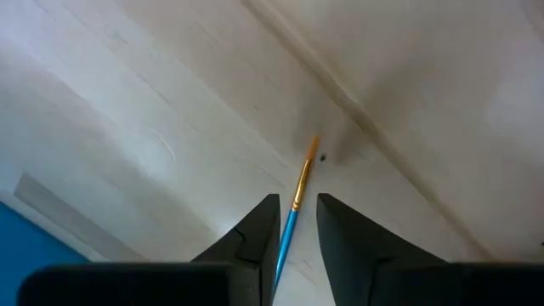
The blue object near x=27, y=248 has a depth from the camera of 15 cm.
